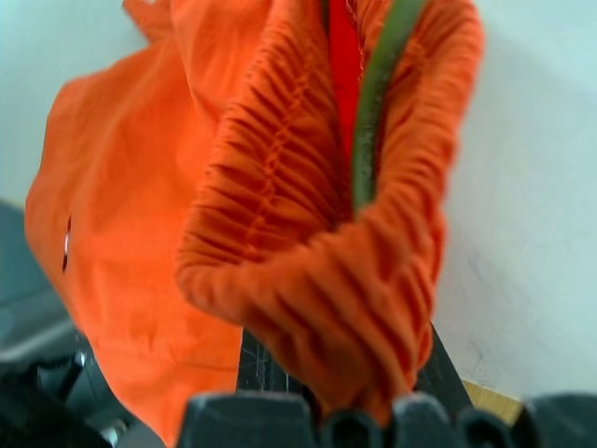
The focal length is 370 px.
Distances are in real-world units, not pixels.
> Judging from the image, how far is point column 455, row 362 from point column 330, row 396? A rough figure will do.
13 centimetres
> depth from camera for point column 340, row 371
A rough figure will do.
8 centimetres
> At what distance from the camera does point column 31, row 313 appear? A rough figure will do.
44 centimetres
